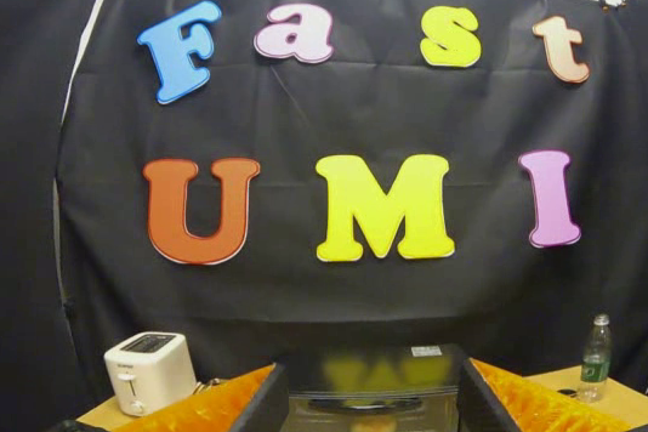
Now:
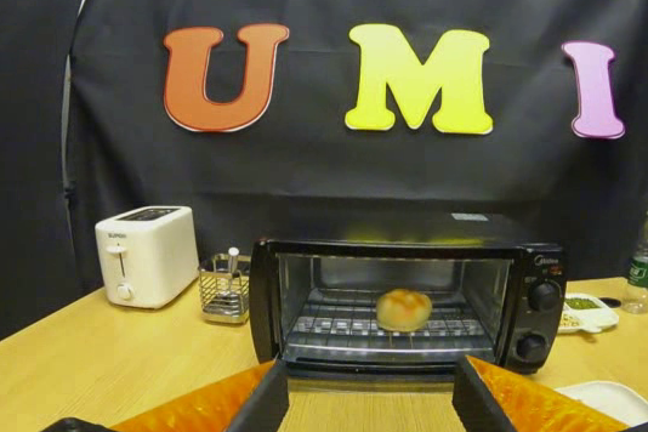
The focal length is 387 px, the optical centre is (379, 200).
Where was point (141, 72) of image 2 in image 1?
[125, 201]
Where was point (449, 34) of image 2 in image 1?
[410, 160]
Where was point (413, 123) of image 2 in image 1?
[380, 252]
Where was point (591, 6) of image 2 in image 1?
[547, 108]
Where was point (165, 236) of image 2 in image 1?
[167, 365]
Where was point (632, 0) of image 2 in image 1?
[588, 92]
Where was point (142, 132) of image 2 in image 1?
[132, 261]
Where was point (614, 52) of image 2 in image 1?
[570, 156]
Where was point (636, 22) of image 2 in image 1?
[592, 115]
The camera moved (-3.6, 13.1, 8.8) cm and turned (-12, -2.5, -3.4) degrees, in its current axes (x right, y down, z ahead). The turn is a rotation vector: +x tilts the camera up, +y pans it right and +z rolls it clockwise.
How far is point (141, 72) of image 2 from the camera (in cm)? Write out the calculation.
Match in image 1: (125, 201)
Lens distortion: too large to triangulate
Estimated depth ≈ 72.7 cm
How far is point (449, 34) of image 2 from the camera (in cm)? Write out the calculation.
Match in image 1: (410, 160)
Lens distortion: too large to triangulate
Estimated depth ≈ 80.5 cm
